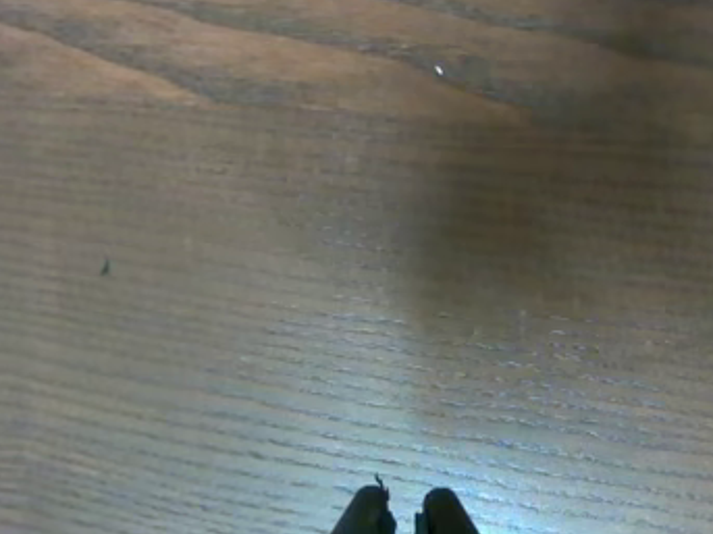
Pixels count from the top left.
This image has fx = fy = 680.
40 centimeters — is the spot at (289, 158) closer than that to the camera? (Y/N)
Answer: Y
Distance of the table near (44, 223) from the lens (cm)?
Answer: 19.2 centimeters
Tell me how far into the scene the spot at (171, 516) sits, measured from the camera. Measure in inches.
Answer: 7.2 inches
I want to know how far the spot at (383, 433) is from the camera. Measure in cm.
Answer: 17.2 centimeters
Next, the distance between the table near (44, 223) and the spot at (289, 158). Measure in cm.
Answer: 7.2 centimeters
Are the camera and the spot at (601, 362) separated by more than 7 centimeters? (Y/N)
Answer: Y
